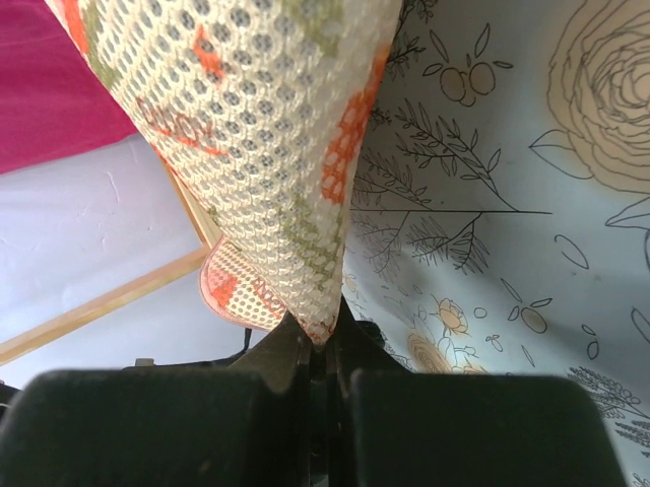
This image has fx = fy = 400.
<question>Checking: how far is the spot at pixel x=518, y=23 from my camera right now? Answer in a sentence.</question>
<answer>I'd say 8.6 cm.</answer>
<question>I want the one farther from the camera, the spot at pixel x=141, y=96 or the spot at pixel x=587, y=342. Answer in a sentence.</question>
<answer>The more distant is the spot at pixel x=587, y=342.</answer>
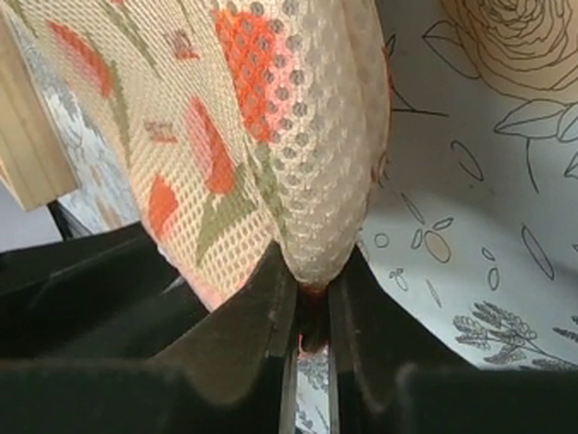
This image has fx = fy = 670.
<question>Checking: how far is the spot at pixel x=512, y=57 from my camera right now? Answer in a sentence.</question>
<answer>I'd say 12.1 cm.</answer>
<question>I want the one farther from the camera, the spot at pixel x=378, y=43 or the spot at pixel x=460, y=159. Answer in a sentence.</question>
<answer>The more distant is the spot at pixel x=460, y=159.</answer>
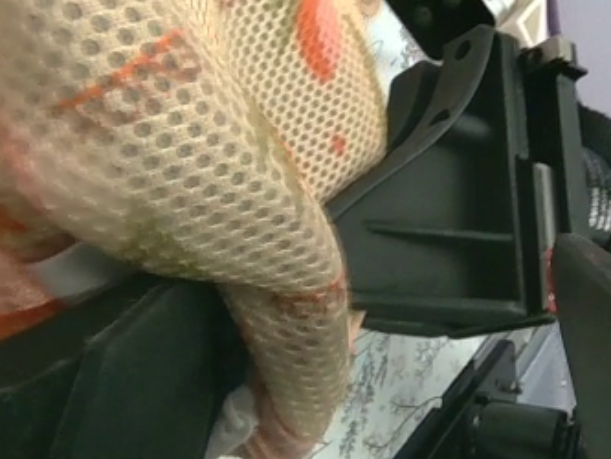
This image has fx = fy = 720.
<question>Checking: how far is the spot at pixel x=13, y=212 from my camera right now? Answer in a sentence.</question>
<answer>I'd say 10.4 cm.</answer>
<question>I want the one farther from the camera, the spot at pixel x=153, y=160 or the spot at pixel x=257, y=55. Answer in a sentence.</question>
<answer>The more distant is the spot at pixel x=257, y=55.</answer>
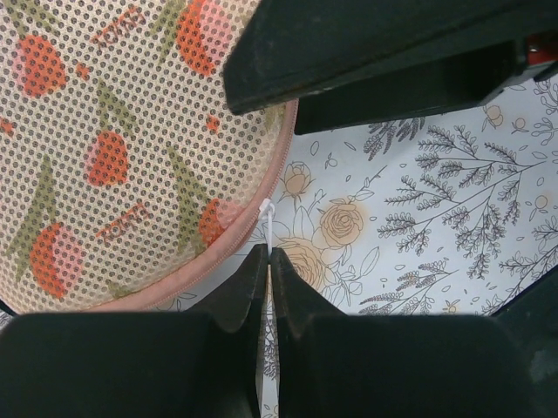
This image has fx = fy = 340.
<question>Checking: how far is the spot at pixel x=160, y=29 from my camera right now? Answer in a sentence.</question>
<answer>I'd say 13.5 cm.</answer>
<question>I want the one farther from the camera, the spot at pixel x=426, y=155 or the spot at pixel x=330, y=122. Answer in a sentence.</question>
<answer>The more distant is the spot at pixel x=426, y=155.</answer>
